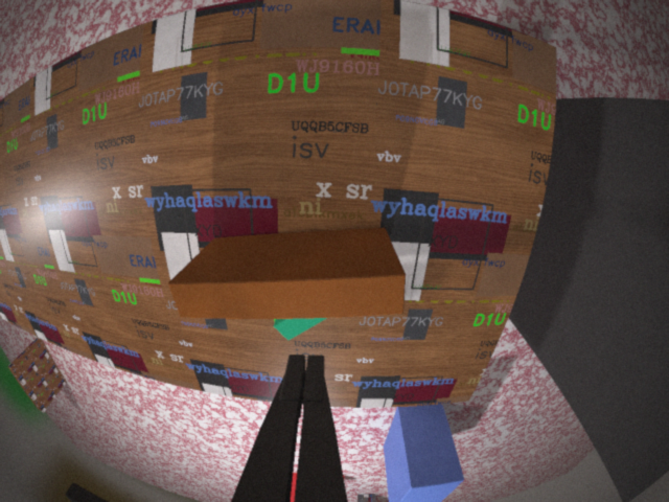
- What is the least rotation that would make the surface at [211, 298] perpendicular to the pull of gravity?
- approx. 0 deg
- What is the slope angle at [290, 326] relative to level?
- approx. 0 deg
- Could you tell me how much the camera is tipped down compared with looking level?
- approx. 67 deg
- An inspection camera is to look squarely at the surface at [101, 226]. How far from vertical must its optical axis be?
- approx. 0 deg
